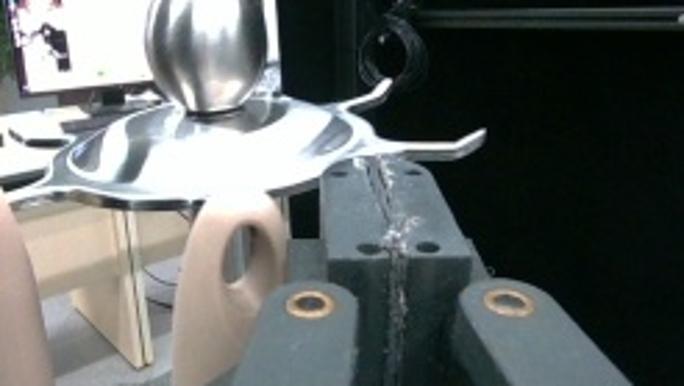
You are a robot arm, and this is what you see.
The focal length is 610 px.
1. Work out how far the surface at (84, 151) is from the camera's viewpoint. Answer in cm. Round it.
Close to 16 cm.
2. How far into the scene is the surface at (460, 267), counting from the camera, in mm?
Estimated at 83 mm.
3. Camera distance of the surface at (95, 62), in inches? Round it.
73 in.
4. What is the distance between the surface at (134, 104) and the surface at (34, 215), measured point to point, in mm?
577 mm
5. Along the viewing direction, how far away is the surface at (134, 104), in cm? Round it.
I'd say 198 cm.
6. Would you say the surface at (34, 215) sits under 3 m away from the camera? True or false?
True
